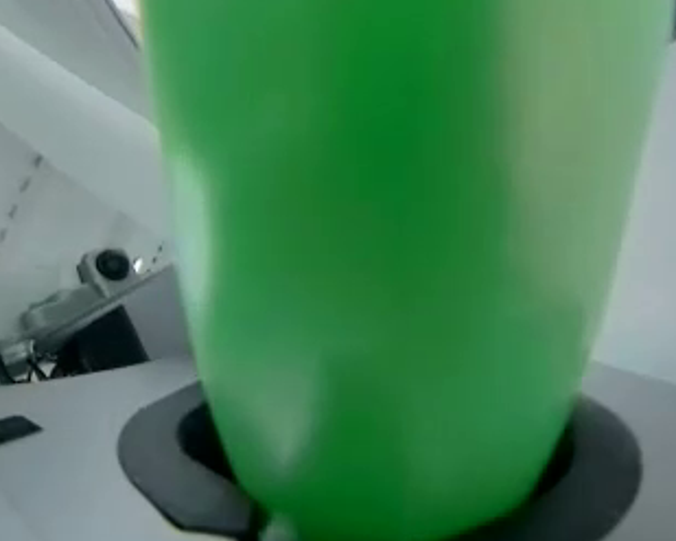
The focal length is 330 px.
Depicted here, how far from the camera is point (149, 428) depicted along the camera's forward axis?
64 mm

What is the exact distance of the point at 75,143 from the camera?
0.57m

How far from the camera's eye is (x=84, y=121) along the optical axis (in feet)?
1.87

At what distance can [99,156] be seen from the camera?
0.59 metres
